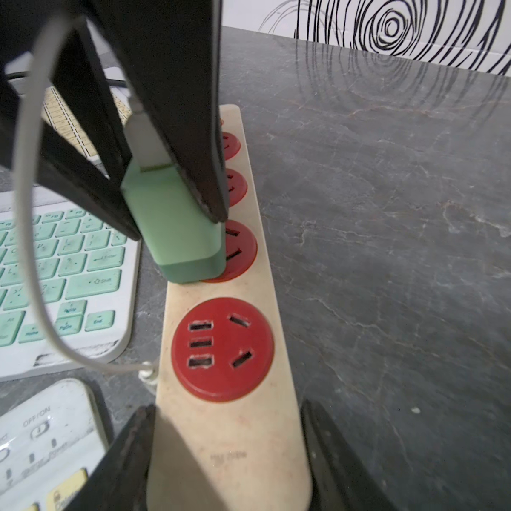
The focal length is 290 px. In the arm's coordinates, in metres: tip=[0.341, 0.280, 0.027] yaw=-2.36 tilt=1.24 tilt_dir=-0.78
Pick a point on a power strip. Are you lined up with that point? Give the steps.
Power strip: at (228, 460)
Where the gripper would land if lowered vertically: (231, 417)
Gap right in the picture ~ -0.001 m
Gap up in the picture ~ -0.013 m
Picture right, in the arm's axes = (cos(yaw), sin(yaw)) = (cos(-2.36), sin(-2.36)) = (-0.710, -0.704)
Picture up, in the arm's axes = (-sin(yaw), cos(yaw)) = (0.704, -0.710)
Move = gap right * picture right + gap up * picture up = -0.001 * (-0.710, -0.704) + (-0.013) * (0.704, -0.710) = (-0.008, 0.010) m
Goal = tip + move = (0.341, 0.280) + (-0.008, 0.010) = (0.333, 0.290) m
Distance to move = sqrt((-0.008)**2 + 0.010**2) = 0.013 m
Lined up (within 0.02 m)? 0.013 < 0.02, so yes
